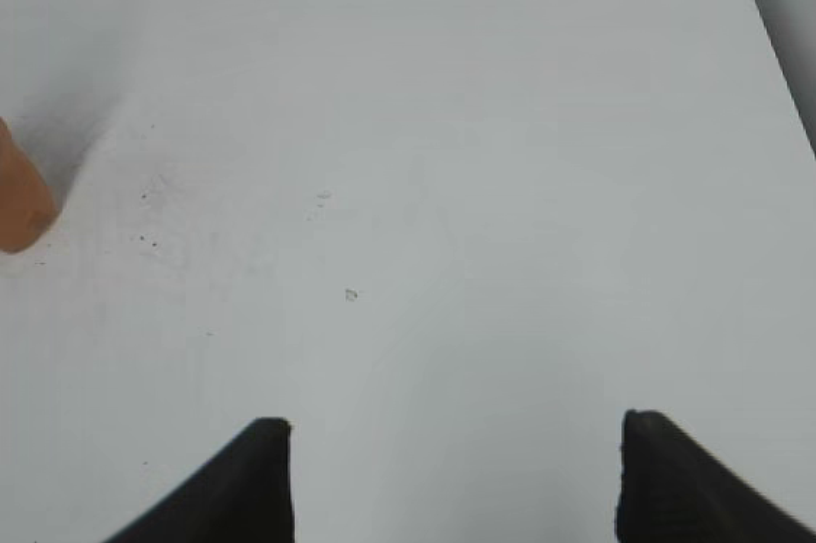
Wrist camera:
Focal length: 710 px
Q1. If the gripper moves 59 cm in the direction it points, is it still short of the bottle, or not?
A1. no

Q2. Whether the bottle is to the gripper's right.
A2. no

